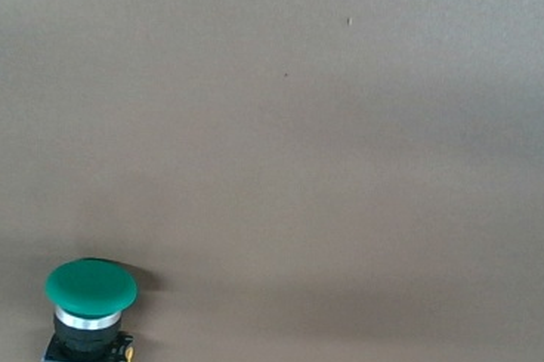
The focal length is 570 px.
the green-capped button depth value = 24.7 centimeters
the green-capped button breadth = 3.8 centimeters
